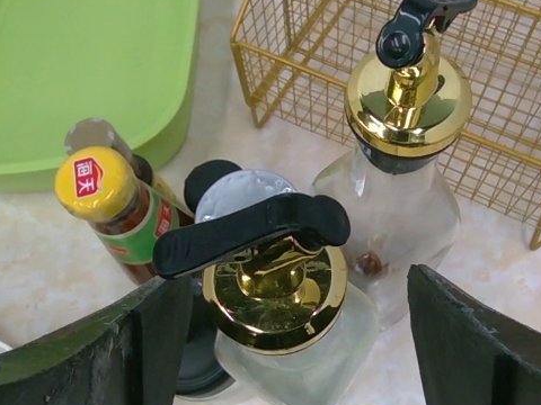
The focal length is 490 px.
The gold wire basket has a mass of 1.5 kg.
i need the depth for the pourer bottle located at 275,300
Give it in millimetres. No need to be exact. 110 millimetres
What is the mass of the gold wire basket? 1.5 kg
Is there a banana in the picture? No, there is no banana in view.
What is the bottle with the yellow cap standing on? It is standing on a pale, marbled surface.
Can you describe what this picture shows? A dark gripper reaches down towards glass bottles with shiny gold tops, with a yellow-capped bottle, a green plastic container and a gold wire basket around them on a pale surface.
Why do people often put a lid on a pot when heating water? A lid keeps heat in, so the water boils sooner.
